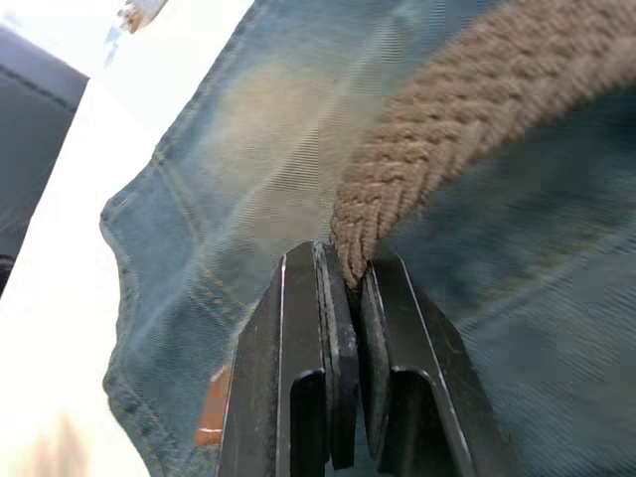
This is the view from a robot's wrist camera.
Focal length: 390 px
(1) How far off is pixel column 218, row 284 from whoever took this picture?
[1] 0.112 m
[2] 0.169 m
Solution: [2] 0.169 m
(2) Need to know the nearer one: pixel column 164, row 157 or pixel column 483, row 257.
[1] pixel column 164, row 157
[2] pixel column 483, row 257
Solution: [2] pixel column 483, row 257
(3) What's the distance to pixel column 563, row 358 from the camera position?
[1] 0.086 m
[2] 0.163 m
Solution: [1] 0.086 m
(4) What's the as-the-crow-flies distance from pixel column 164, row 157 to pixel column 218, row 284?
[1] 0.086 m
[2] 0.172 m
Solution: [2] 0.172 m
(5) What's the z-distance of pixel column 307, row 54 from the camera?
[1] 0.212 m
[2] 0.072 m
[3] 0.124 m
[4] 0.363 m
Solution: [1] 0.212 m
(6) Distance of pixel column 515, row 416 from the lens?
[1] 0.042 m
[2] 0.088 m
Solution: [2] 0.088 m
